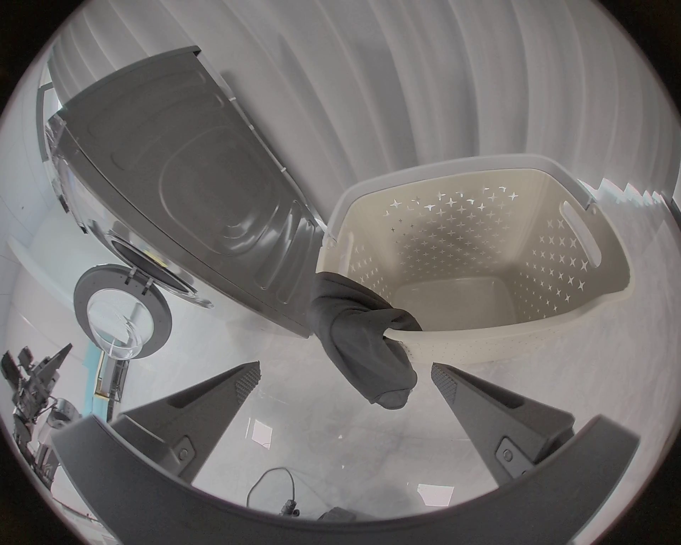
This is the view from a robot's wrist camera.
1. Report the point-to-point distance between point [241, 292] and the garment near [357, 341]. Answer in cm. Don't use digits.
thirty-one centimetres
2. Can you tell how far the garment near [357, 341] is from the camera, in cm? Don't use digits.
fifteen centimetres
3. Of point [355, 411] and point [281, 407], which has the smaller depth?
point [355, 411]
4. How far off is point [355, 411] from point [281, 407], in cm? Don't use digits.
twenty-five centimetres
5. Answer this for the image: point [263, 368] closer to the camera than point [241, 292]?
no
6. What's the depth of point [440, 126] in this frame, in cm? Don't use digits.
forty-two centimetres
